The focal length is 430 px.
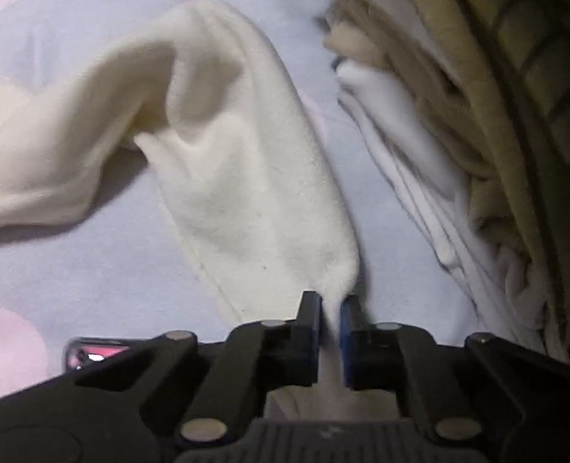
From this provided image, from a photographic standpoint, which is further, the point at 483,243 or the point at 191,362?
the point at 483,243

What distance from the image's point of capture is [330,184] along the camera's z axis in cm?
14.6

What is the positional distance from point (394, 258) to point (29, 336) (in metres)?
0.161

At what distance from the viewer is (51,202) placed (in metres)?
0.159

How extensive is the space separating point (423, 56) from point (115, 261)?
0.470ft

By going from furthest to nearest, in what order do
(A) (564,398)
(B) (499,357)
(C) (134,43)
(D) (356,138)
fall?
1. (D) (356,138)
2. (C) (134,43)
3. (B) (499,357)
4. (A) (564,398)

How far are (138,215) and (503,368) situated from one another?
6.04 inches

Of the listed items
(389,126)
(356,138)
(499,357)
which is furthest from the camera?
(356,138)

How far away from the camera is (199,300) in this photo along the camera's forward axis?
0.548 ft

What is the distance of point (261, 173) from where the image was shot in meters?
0.149

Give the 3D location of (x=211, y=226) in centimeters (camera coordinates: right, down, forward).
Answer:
(-2.6, -0.2, 15.1)

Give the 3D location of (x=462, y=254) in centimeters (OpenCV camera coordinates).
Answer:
(6.6, 0.9, 15.2)

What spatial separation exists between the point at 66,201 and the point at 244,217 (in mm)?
79

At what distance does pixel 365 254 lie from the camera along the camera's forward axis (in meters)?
0.174

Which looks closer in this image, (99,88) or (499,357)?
(499,357)

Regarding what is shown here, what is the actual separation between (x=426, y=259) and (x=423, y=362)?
0.329ft

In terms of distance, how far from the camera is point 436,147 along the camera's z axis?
15.0 centimetres

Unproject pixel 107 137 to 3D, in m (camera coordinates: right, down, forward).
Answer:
(-0.068, -0.034, 0.152)

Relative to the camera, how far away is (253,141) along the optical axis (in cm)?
15.0

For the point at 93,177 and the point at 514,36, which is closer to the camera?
the point at 514,36

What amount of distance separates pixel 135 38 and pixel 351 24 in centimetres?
9.4

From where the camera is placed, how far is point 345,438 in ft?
0.185

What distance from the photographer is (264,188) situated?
149 millimetres
